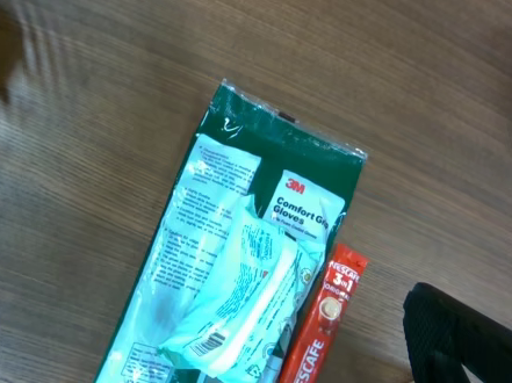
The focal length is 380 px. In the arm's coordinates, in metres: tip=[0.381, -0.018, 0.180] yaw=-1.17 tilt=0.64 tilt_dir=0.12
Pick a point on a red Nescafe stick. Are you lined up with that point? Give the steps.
Red Nescafe stick: pixel (345, 267)
Going straight down, the gripper lands at: (157, 259)
Error right in the image ≈ 0.151 m
Error up in the image ≈ -0.008 m
Image right, in the arm's axes = (cos(yaw), sin(yaw)) = (cos(-1.17), sin(-1.17)) = (0.390, -0.921)
Image up, in the arm's axes = (-sin(yaw), cos(yaw)) = (0.921, 0.390)
Move = error right × image right + error up × image up = 0.151 × (0.390, -0.921) + (-0.008) × (0.921, 0.390) = (0.052, -0.142) m
Target = tip + move = (0.381, -0.018) + (0.052, -0.142) = (0.433, -0.160) m
Distance to move = √(0.052² + (-0.142)²) = 0.151 m
Lined up (within 0.02 m)? 0.151 ≥ 0.02, so no
